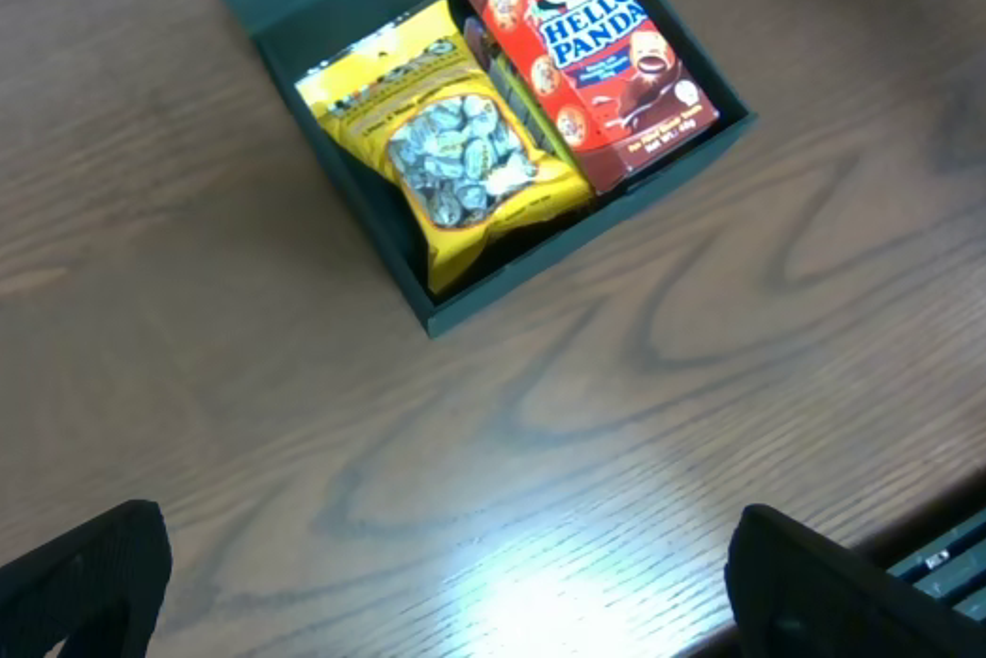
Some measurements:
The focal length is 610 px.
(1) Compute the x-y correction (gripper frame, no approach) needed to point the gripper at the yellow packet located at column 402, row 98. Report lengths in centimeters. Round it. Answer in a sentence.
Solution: To center the yellow packet on the tool axis, the gripper moves 2 cm left and 3 cm up.
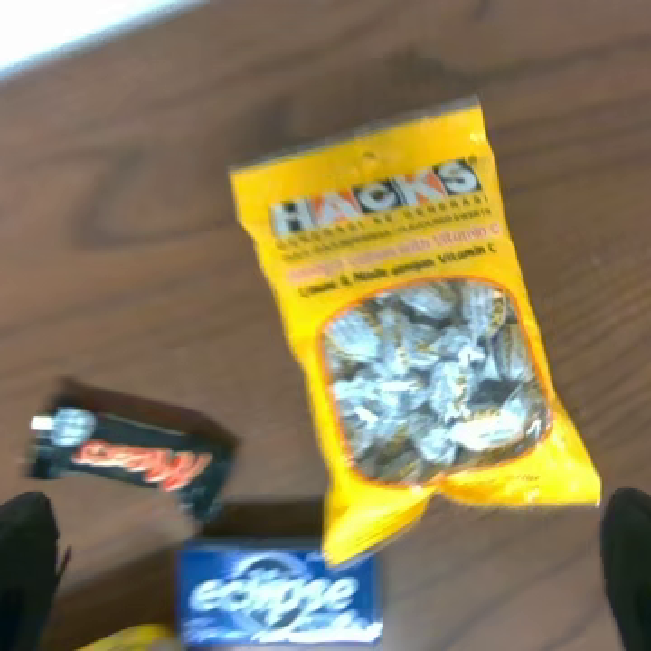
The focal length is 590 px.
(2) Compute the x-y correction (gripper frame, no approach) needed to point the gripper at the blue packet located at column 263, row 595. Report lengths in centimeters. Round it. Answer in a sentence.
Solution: To center the blue packet located at column 263, row 595 on the tool axis, the gripper moves 2 cm left and 12 cm down.
